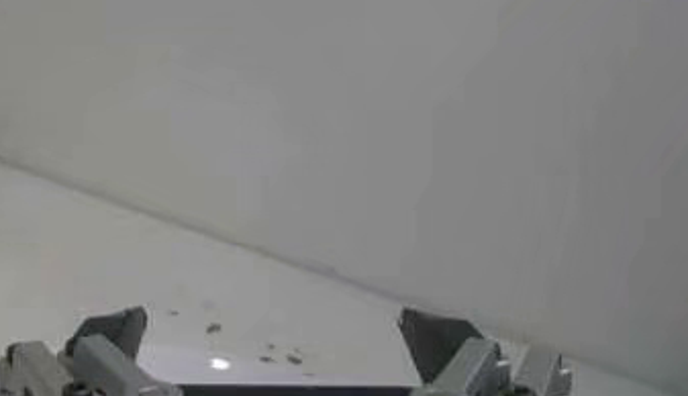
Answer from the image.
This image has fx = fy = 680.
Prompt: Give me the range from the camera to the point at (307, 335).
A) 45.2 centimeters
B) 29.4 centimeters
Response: A

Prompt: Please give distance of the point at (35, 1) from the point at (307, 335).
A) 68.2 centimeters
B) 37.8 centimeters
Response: B

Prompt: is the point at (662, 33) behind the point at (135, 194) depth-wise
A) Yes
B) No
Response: B

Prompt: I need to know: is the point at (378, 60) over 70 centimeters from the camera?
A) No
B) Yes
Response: A

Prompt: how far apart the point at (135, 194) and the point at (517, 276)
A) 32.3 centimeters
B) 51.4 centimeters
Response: A

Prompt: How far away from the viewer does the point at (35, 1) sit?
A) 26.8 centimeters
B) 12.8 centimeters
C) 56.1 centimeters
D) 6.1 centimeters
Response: C

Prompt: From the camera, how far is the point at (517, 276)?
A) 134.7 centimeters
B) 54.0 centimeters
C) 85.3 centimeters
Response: B

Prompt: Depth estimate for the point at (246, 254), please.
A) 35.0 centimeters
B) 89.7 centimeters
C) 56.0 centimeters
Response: C

